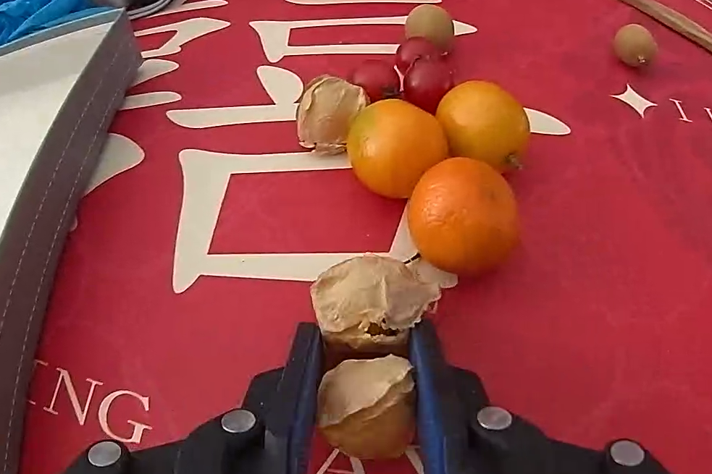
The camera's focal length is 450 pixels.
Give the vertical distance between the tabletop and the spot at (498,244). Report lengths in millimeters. 22 mm
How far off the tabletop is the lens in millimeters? 126 mm
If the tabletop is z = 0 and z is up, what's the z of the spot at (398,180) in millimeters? 18 mm
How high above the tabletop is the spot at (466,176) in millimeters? 32 mm
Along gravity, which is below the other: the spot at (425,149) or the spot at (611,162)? The spot at (611,162)
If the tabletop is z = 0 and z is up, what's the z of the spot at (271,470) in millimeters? 46 mm
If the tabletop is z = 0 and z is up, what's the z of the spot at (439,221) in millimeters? 26 mm
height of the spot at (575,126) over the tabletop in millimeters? 0 mm
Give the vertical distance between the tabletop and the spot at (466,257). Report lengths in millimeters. 19 mm
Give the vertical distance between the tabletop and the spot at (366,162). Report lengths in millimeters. 21 mm
